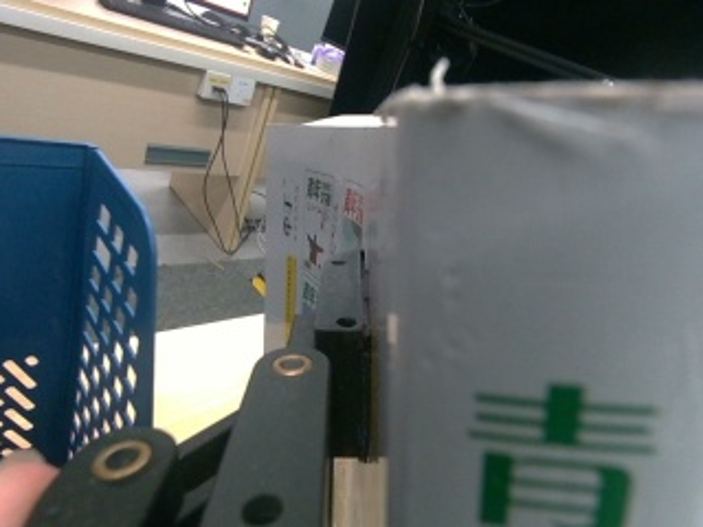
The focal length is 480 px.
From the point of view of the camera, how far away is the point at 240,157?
1715 mm

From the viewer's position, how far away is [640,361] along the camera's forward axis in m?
0.05

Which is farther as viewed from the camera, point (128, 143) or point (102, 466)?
point (128, 143)

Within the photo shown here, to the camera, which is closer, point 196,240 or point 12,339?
point 12,339

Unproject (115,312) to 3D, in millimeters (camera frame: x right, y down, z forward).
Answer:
(-117, 24, 236)

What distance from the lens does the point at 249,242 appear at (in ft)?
6.78

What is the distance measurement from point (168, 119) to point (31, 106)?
0.35 meters

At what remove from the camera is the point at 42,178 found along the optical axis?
0.770ft

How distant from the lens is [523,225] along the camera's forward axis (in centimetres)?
4.8

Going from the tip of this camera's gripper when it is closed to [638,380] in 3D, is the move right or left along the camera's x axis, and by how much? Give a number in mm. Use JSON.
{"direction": "right", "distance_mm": 19}

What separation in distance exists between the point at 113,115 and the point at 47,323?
128.3cm

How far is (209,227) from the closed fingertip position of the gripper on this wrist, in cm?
196.5

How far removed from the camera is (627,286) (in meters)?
0.05

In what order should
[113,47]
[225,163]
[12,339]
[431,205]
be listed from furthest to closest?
[225,163], [113,47], [12,339], [431,205]

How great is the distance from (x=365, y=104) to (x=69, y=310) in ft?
4.58

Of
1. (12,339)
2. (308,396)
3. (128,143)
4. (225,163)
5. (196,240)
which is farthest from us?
(196,240)

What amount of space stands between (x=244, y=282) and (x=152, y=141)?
0.59m

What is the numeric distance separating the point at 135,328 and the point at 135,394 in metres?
0.03

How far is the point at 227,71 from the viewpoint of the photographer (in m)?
1.48

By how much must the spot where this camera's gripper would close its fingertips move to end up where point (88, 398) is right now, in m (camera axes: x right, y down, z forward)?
(-0.163, 0.071, 0.164)

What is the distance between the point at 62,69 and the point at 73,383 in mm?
1235

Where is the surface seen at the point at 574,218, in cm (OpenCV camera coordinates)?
(2.2, -0.4, 4.7)

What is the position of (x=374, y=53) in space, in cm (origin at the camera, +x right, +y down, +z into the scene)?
(7.1, -64.8, 146.7)

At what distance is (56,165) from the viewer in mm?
236

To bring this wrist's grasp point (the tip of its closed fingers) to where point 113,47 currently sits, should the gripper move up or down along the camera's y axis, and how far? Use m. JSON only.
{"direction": "up", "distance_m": 0.582}

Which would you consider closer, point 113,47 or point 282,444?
point 282,444

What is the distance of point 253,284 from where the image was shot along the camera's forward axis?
180.8 cm
